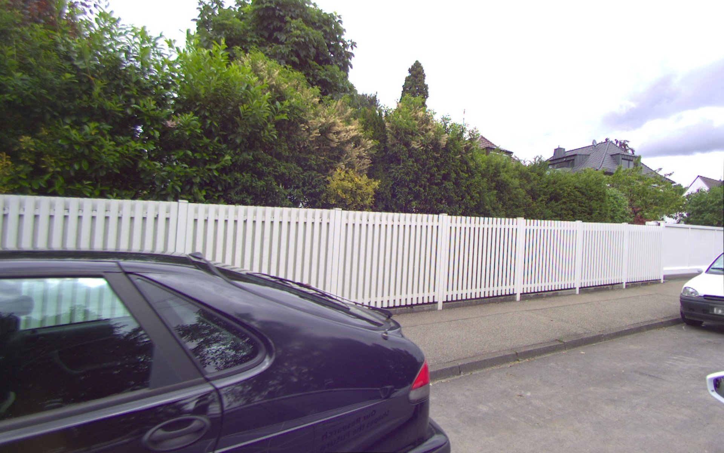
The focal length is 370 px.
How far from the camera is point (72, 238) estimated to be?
4103 millimetres

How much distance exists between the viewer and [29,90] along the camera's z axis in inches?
152

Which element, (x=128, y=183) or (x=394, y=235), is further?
(x=394, y=235)

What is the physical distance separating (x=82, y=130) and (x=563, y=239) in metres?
9.09

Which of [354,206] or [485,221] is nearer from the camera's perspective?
[354,206]

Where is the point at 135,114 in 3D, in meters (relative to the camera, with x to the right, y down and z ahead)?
(-2.91, -1.39, 4.70)

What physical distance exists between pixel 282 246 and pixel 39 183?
2.84 meters

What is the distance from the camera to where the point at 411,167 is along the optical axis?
6.48 m

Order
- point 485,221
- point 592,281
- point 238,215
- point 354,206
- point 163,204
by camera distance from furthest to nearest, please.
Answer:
point 592,281 → point 485,221 → point 354,206 → point 238,215 → point 163,204

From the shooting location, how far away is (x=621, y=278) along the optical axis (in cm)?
1004

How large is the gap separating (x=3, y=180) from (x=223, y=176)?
2263mm

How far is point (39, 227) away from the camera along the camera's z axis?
3.94 metres

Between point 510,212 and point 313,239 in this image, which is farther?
point 510,212

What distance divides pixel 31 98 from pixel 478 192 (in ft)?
22.8

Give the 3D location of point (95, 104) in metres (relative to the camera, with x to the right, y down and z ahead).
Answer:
(-3.16, -1.41, 4.37)

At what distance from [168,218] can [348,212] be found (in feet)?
8.18

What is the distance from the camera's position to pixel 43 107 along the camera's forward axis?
13.2 ft

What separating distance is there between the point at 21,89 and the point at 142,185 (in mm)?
1419

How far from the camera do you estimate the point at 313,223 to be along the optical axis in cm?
550

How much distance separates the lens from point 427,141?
6.65 meters

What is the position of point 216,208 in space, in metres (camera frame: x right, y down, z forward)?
(-1.92, -0.25, 4.81)

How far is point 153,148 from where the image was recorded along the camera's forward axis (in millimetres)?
4852

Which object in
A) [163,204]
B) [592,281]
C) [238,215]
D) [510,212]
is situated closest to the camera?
[163,204]
